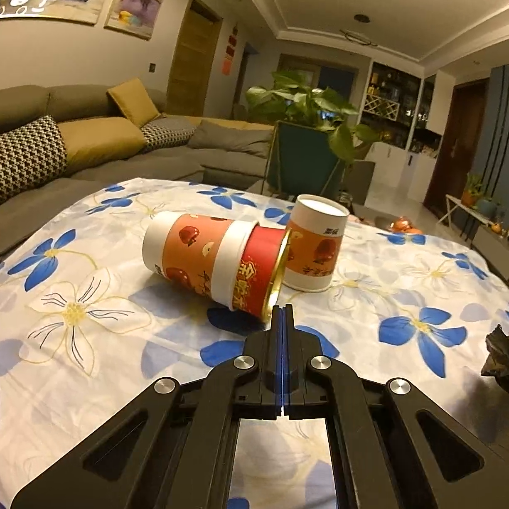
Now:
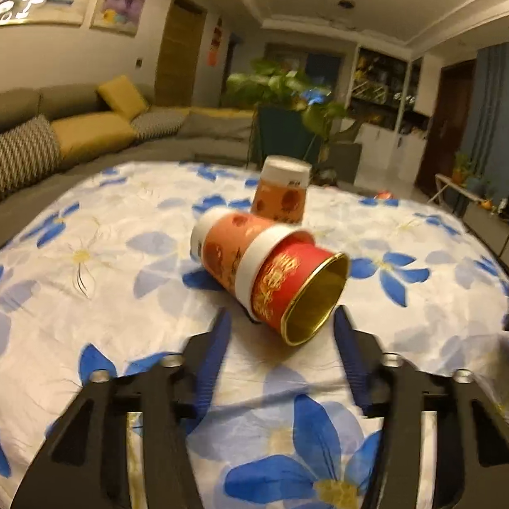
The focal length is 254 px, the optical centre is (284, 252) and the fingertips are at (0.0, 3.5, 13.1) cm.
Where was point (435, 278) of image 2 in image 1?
[472, 339]
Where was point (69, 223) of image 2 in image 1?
[61, 260]
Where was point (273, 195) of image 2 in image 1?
[306, 243]
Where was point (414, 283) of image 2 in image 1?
[452, 347]
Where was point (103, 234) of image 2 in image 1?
[101, 282]
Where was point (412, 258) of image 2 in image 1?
[448, 314]
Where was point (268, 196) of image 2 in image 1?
[299, 244]
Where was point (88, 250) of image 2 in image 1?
[83, 305]
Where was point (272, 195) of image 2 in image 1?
[304, 244]
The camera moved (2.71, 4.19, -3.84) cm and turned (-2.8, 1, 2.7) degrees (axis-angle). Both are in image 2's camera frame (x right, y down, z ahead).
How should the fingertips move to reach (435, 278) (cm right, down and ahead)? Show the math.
In image 1: (472, 339)
Lens distortion: too large to triangulate
Depth by eye: about 24.3 cm
Right of the camera: about 16.6 cm
Down from the camera: about 2.8 cm
From the fingertips = (right, down, depth) - fingertips = (16.6, 2.8, 24.3) - (0.0, 3.5, 13.1) = (16.6, -0.7, 11.2) cm
Would closing now pinch that exact spot? no
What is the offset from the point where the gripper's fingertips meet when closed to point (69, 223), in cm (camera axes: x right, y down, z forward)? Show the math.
In image 1: (61, 260)
Lens distortion: too large to triangulate
Depth by eye: about 21.0 cm
Right of the camera: about -24.5 cm
Down from the camera: about -3.3 cm
From the fingertips = (right, down, depth) - fingertips = (-24.5, -3.3, 21.0) - (0.0, 3.5, 13.1) = (-24.5, -6.8, 7.9) cm
Would closing now pinch that exact spot? no
